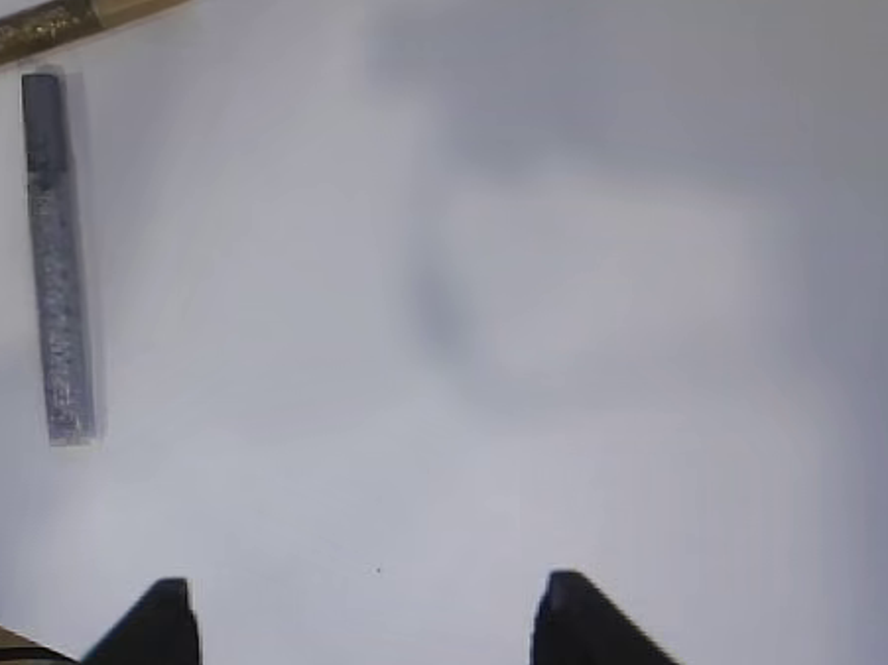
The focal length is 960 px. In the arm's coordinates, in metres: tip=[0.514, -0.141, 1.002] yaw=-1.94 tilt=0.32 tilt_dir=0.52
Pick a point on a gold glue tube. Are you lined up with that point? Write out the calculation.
Gold glue tube: at (32, 32)
Going straight down, the gripper lands at: (507, 340)
Gap right in the picture ≈ -0.164 m
Gap up in the picture ≈ 0.100 m
Picture right, in the arm's axes = (cos(yaw), sin(yaw)) = (cos(-1.94), sin(-1.94)) = (-0.361, -0.933)
Picture up, in the arm's axes = (-sin(yaw), cos(yaw)) = (0.933, -0.361)
Move = gap right × picture right + gap up × picture up = -0.164 × (-0.361, -0.933) + 0.100 × (0.933, -0.361) = (0.153, 0.117) m
Goal = tip + move = (0.514, -0.141) + (0.153, 0.117) = (0.667, -0.024) m
Distance to move = √(0.153² + 0.117²) = 0.193 m
Lined up (within 0.02 m)? 0.193 ≥ 0.02, so no
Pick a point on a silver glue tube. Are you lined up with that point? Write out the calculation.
Silver glue tube: at (60, 258)
Going straight down, the gripper lands at: (507, 340)
Gap right in the picture ≈ -0.158 m
Gap up in the picture ≈ 0.025 m
Picture right, in the arm's axes = (cos(yaw), sin(yaw)) = (cos(-1.94), sin(-1.94)) = (-0.361, -0.933)
Picture up, in the arm's axes = (-sin(yaw), cos(yaw)) = (0.933, -0.361)
Move = gap right × picture right + gap up × picture up = -0.158 × (-0.361, -0.933) + 0.025 × (0.933, -0.361) = (0.080, 0.138) m
Goal = tip + move = (0.514, -0.141) + (0.080, 0.138) = (0.594, -0.003) m
Distance to move = √(0.080² + 0.138²) = 0.160 m
Lined up (within 0.02 m)? 0.160 ≥ 0.02, so no
